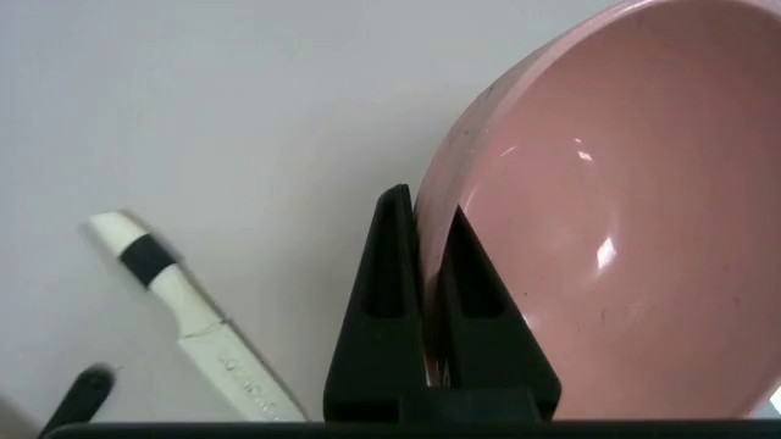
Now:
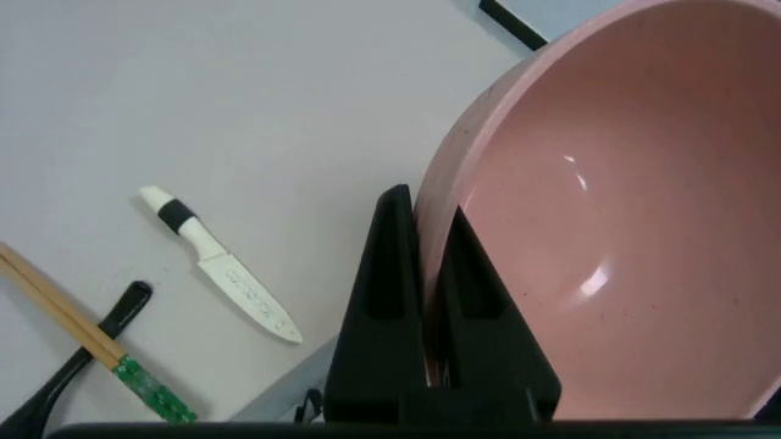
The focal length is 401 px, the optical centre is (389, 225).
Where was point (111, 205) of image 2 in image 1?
[55, 238]
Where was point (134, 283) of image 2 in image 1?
[84, 375]
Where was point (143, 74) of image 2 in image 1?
[103, 12]
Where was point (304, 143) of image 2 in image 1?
[335, 133]
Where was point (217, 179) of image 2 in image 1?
[210, 195]
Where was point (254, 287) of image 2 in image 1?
[257, 377]
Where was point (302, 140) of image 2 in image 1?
[332, 129]
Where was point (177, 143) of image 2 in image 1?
[153, 132]
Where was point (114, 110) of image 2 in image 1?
[59, 74]
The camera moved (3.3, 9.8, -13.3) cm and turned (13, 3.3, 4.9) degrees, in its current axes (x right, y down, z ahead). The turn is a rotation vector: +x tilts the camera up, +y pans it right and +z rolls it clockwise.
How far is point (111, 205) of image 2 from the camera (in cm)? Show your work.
Same point in image 1: (55, 238)
Lens distortion: small
Without the rotation = (55, 238) rotated by (-13, -3.3, -4.9) degrees = (4, 368)
Shift in y = 368 − 205 = 163 px
Pixels from centre = 368 − 225 = 143 px
Depth = (focal length × move down − pixels from centre × move ahead) ÷ shift = (401 × 9.8 − 143 × (-13.3)) ÷ 163 = (3929.8 − (-1901.9)) ÷ 163 = 5831.7 ÷ 163 = 35.8 cm
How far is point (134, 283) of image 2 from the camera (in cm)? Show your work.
Same point in image 1: (84, 375)
Lens distortion: small
Without the rotation = (84, 375) rotated by (-13, -3.3, -4.9) degrees = (21, 535)
Shift in y = 535 − 283 = 252 px
Pixels from centre = 535 − 225 = 310 px
Depth = (focal length × move down − pixels from centre × move ahead) ÷ shift = (401 × 9.8 − 310 × (-13.3)) ÷ 252 = (3929.8 − (-4123)) ÷ 252 = 8052.8 ÷ 252 = 32.0 cm
